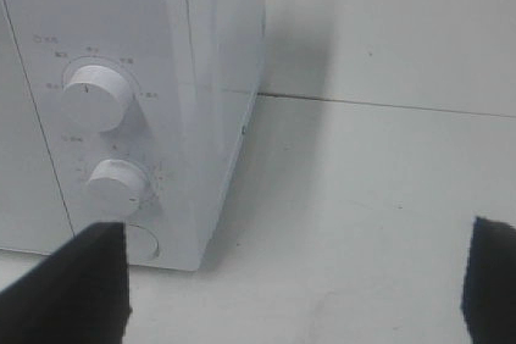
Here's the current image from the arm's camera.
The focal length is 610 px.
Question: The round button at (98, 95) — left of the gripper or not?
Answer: Yes.

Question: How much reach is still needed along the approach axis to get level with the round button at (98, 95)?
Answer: 0.222 meters or so.

